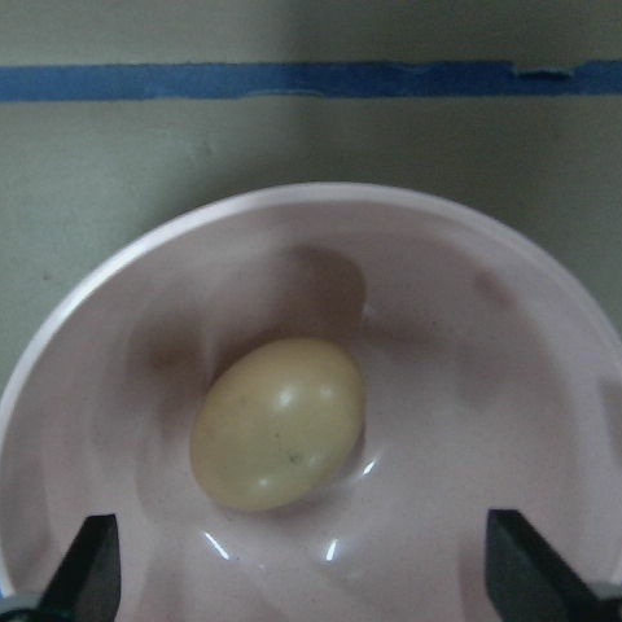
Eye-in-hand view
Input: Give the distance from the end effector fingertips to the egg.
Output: 2.9 centimeters.
